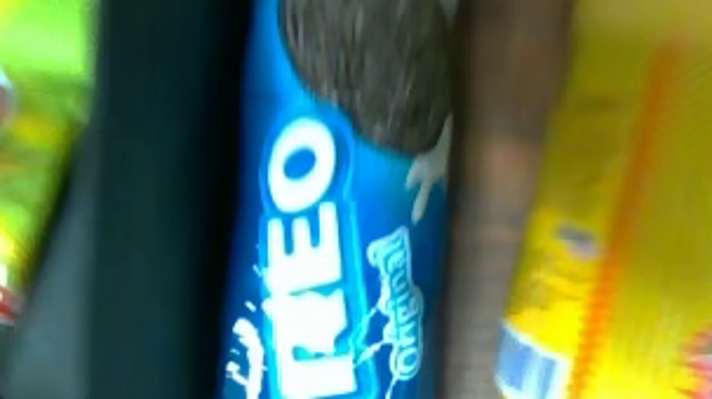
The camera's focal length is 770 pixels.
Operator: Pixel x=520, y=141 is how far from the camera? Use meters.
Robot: The depth is 0.180 m.
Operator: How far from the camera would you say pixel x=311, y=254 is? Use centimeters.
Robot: That's 15.2 cm.
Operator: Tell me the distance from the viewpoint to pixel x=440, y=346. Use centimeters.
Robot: Around 18.8 cm.
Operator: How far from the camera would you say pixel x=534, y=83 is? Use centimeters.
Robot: The depth is 17.9 cm.
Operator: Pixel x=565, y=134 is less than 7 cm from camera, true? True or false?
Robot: false
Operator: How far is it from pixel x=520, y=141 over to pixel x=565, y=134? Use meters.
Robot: Roughly 0.042 m.
